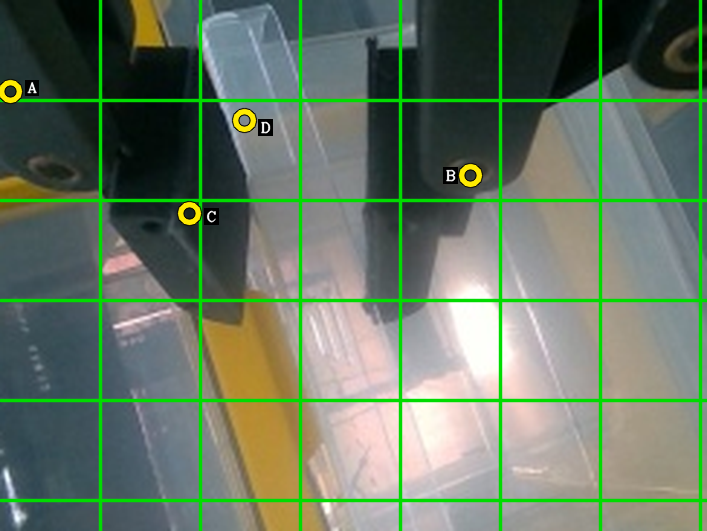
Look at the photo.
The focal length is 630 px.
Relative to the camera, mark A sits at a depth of 6.0 centimetres.
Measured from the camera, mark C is 7.9 centimetres away.
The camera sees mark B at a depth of 7.3 centimetres.
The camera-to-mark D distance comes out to 10.5 centimetres.
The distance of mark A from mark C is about 2.5 centimetres.
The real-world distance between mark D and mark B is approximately 4.6 centimetres.
